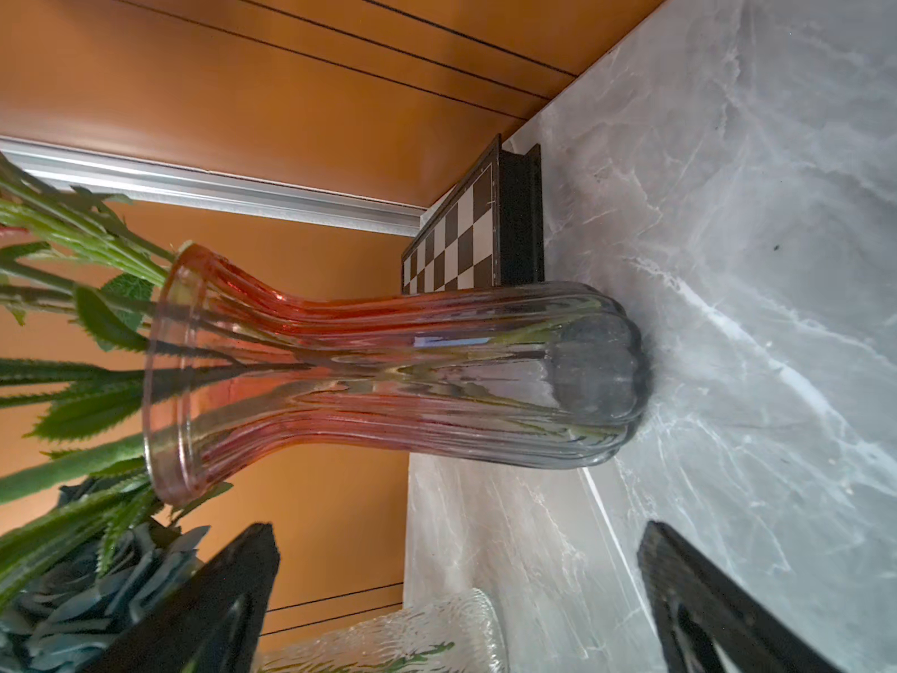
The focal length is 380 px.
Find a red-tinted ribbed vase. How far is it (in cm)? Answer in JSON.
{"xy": [504, 374], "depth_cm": 18.3}
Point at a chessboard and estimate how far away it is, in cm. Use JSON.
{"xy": [478, 246], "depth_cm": 32.3}
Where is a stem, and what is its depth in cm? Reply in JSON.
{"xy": [71, 468], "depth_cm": 12.0}
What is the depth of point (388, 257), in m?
0.678
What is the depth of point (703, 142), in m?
0.179
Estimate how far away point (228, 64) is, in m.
0.319
